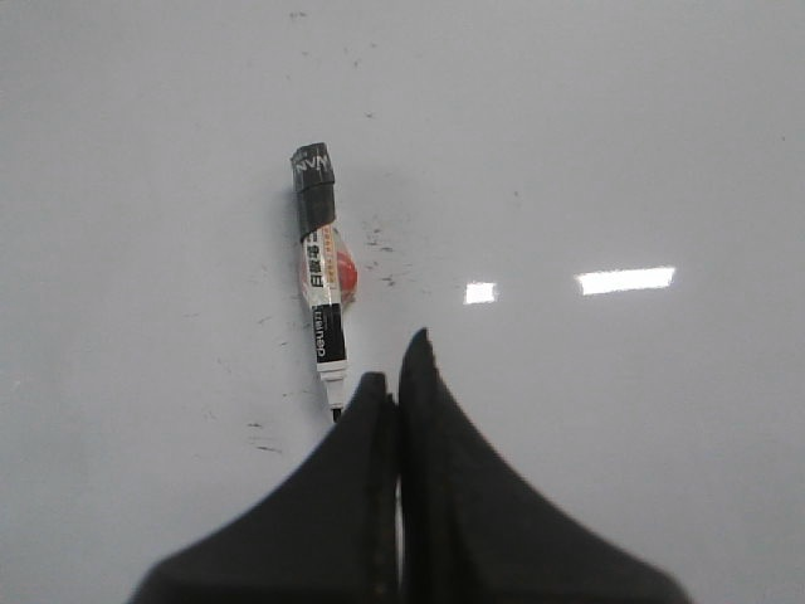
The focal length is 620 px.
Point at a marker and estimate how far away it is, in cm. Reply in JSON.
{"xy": [323, 296], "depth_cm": 30.5}
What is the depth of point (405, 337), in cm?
32.7
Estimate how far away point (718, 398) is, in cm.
31.3
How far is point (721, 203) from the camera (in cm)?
32.6
